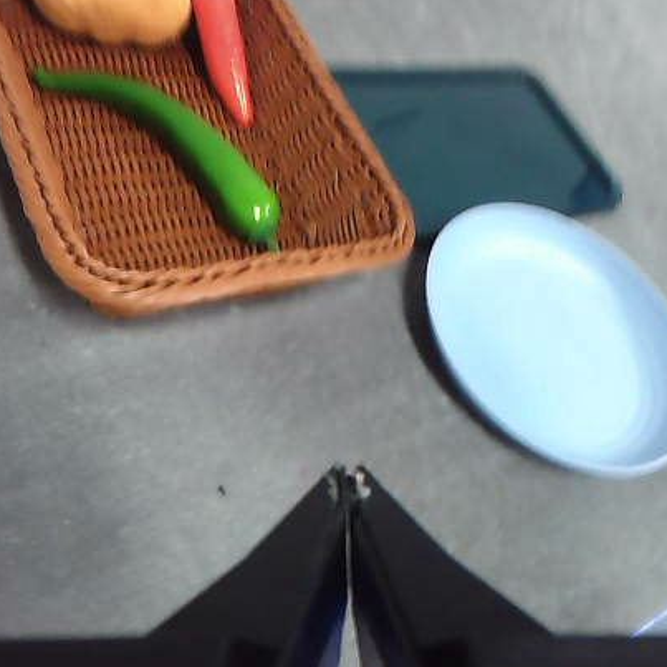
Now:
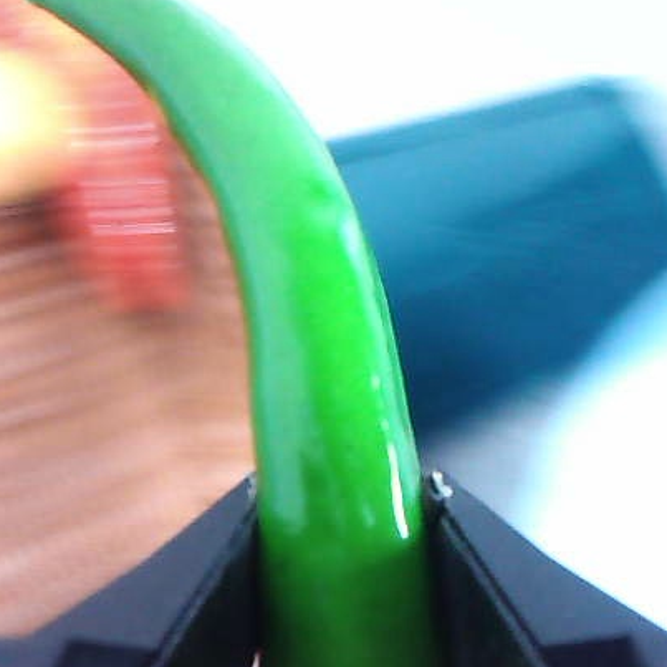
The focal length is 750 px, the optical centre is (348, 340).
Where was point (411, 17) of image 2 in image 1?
[414, 23]
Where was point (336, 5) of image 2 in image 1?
[367, 8]
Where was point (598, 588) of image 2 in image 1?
on the gripper
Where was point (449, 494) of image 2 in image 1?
on the gripper
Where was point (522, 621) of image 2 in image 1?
on the gripper
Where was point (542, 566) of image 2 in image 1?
on the gripper
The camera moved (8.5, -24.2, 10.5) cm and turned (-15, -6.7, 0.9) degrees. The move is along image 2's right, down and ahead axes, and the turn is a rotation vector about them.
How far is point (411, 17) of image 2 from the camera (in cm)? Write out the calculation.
Same point in image 1: (414, 23)
Lens distortion: small
Corrected for the turn = (414, 23) rotated by (15, 6.7, -0.9) degrees = (516, -256)
Shift in y = -256 − 17 = -273 px
Pixels from centre = -256 − 340 = -596 px
Depth = (focal length × move down − pixels from centre × move ahead) / shift = (750 × (-24.2) − (-596) × 10.5) / (-273) = (-18150 − (-6258)) / (-273) = -11892 / (-273) = 43.6 cm
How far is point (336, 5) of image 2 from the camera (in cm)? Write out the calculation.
Same point in image 1: (367, 8)
Lens distortion: small
Corrected for the turn = (367, 8) rotated by (15, 6.7, -0.9) degrees = (459, -271)
Shift in y = -271 − 5 = -276 px
Pixels from centre = -271 − 340 = -611 px
Depth = (focal length × move down − pixels from centre × move ahead) / shift = (750 × (-24.2) − (-611) × 10.5) / (-276) = (-18150 − (-6415.5)) / (-276) = -11734.5 / (-276) = 42.5 cm
